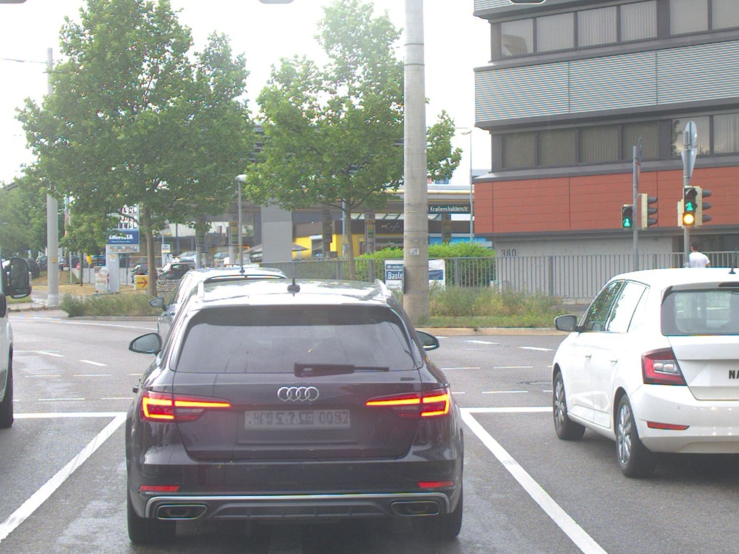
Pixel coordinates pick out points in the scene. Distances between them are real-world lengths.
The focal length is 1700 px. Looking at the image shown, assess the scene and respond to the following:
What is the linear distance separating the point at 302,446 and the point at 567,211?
51301mm

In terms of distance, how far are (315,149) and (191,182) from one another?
8.68 meters

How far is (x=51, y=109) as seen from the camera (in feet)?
177

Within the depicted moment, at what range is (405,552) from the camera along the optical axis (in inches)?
342

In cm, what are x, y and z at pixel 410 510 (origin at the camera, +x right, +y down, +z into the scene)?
(20, 111, 809)

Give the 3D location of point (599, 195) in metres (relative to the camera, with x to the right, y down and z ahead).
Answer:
(7.83, -2.73, 57.85)

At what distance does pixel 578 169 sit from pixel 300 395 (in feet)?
169

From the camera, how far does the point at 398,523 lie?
26.5ft

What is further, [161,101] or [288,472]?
[161,101]

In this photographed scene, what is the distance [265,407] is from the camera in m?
8.04

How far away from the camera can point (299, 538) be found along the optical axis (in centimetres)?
809

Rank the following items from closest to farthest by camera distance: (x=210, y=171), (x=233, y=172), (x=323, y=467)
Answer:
1. (x=323, y=467)
2. (x=210, y=171)
3. (x=233, y=172)

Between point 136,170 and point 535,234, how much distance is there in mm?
15281

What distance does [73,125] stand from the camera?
54.5 metres

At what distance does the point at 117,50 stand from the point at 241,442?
45663 mm

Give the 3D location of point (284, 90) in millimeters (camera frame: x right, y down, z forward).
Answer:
(-2250, -4897, 44893)

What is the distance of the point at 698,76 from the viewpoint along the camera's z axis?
181 feet

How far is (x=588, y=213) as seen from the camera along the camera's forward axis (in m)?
58.2

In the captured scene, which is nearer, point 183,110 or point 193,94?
point 183,110

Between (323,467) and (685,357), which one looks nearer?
(323,467)

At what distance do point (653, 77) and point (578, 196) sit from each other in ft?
16.2

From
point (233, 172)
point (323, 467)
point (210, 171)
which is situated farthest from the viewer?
point (233, 172)

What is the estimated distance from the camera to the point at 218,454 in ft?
26.5
